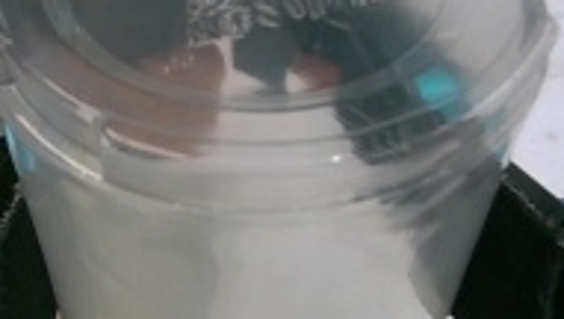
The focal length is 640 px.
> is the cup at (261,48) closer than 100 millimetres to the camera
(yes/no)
Yes
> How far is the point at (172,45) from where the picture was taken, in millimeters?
Approximately 63 millimetres
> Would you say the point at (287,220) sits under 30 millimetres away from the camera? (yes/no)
No
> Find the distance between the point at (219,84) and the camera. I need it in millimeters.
Approximately 62 millimetres
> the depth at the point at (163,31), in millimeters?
Approximately 64 millimetres
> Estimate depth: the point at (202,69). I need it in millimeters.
Approximately 63 millimetres
